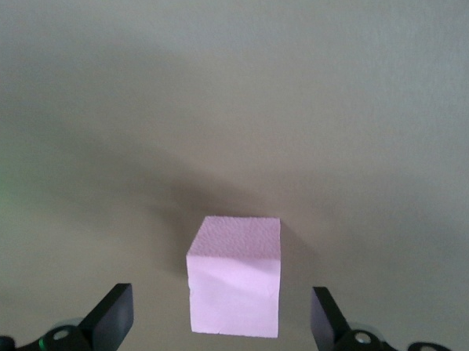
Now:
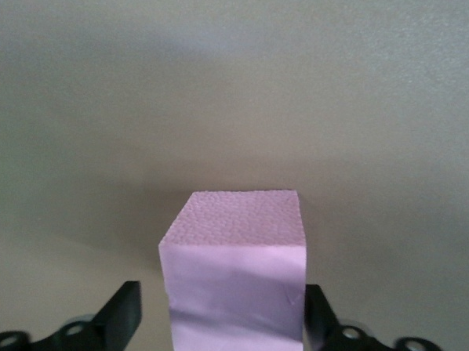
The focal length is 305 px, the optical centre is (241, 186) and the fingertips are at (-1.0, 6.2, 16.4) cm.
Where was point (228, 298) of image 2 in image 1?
[229, 293]
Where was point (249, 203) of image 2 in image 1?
[246, 227]
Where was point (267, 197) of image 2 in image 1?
[258, 223]
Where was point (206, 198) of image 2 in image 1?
[215, 222]
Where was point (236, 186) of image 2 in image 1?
[237, 212]
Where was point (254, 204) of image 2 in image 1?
[249, 228]
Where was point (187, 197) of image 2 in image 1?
[201, 219]
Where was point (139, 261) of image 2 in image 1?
[173, 266]
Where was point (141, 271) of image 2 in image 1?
[173, 272]
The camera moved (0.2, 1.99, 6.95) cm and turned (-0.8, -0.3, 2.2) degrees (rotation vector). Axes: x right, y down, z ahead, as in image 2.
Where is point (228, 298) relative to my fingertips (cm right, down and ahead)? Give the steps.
Match in image 1: (229, 293)
Lens distortion: small
Corrected for the turn = (229, 293) rotated by (0.8, 0.3, -2.2) degrees = (235, 289)
Parallax in y = 289 - 298 = -9 px, too small to triangulate
Depth: about 12.4 cm
Right of the camera = (x - centre x) * depth / focal length = (228 - 241) * 12.4 / 305 = -0.5 cm
Down from the camera = (y - centre y) * depth / focal length = (298 - 186) * 12.4 / 305 = 4.6 cm
Offset = (right, down, depth) - fingertips = (-0.5, 4.6, 12.4) - (-1.0, 6.2, 16.4) = (0.5, -1.6, -4.0) cm
Between the fingers? no
